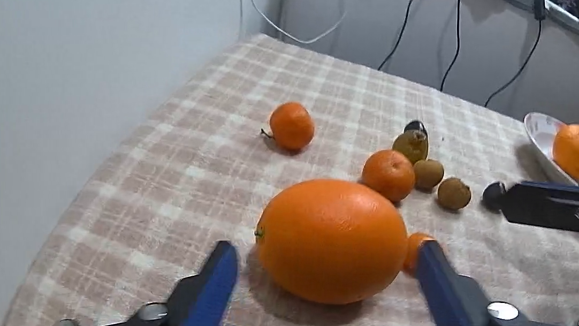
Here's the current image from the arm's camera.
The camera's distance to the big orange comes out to 14cm.
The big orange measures 7cm across.
